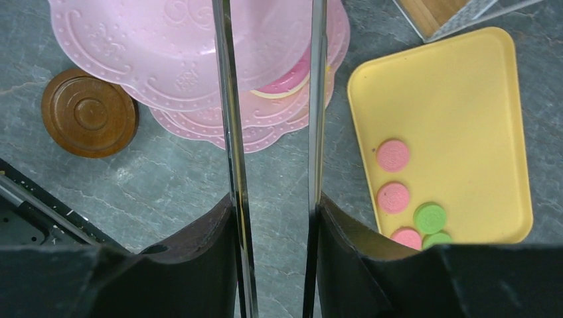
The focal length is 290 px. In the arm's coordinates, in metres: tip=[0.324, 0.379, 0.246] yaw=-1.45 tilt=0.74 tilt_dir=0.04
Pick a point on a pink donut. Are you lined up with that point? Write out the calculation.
Pink donut: at (288, 84)
Where the gripper would land, going straight down: (265, 149)
Offset right in the image ≈ 0.016 m
Offset up in the image ≈ 0.066 m
Image right, in the arm's axes = (cos(yaw), sin(yaw)) = (cos(-1.45), sin(-1.45)) = (0.121, -0.993)
Image up, in the arm's axes = (-sin(yaw), cos(yaw)) = (0.993, 0.121)
Move = offset right × image right + offset up × image up = 0.016 × (0.121, -0.993) + 0.066 × (0.993, 0.121) = (0.067, -0.008) m
Goal = tip + move = (0.324, 0.379) + (0.067, -0.008) = (0.391, 0.371) m
Distance to move = √(0.067² + (-0.008)²) = 0.067 m
Lined up (within 0.02 m)? 0.067 ≥ 0.02, so no
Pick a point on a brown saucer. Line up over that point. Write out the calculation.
Brown saucer: at (88, 108)
Where the gripper would land, going straight down: (265, 149)
Offset right in the image ≈ -0.214 m
Offset up in the image ≈ 0.052 m
Image right, in the arm's axes = (cos(yaw), sin(yaw)) = (cos(-1.45), sin(-1.45)) = (0.121, -0.993)
Image up, in the arm's axes = (-sin(yaw), cos(yaw)) = (0.993, 0.121)
Move = offset right × image right + offset up × image up = -0.214 × (0.121, -0.993) + 0.052 × (0.993, 0.121) = (0.026, 0.219) m
Goal = tip + move = (0.324, 0.379) + (0.026, 0.219) = (0.350, 0.598) m
Distance to move = √(0.026² + 0.219²) = 0.221 m
Lined up before moving (within 0.02 m)? 0.221 ≥ 0.02, so no
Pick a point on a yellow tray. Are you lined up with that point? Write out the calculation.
Yellow tray: at (435, 94)
Where the gripper would land, going straight down: (265, 149)
Offset right in the image ≈ 0.224 m
Offset up in the image ≈ 0.069 m
Image right, in the arm's axes = (cos(yaw), sin(yaw)) = (cos(-1.45), sin(-1.45)) = (0.121, -0.993)
Image up, in the arm's axes = (-sin(yaw), cos(yaw)) = (0.993, 0.121)
Move = offset right × image right + offset up × image up = 0.224 × (0.121, -0.993) + 0.069 × (0.993, 0.121) = (0.096, -0.214) m
Goal = tip + move = (0.324, 0.379) + (0.096, -0.214) = (0.420, 0.165) m
Distance to move = √(0.096² + (-0.214)²) = 0.235 m
Lined up (within 0.02 m)? 0.235 ≥ 0.02, so no
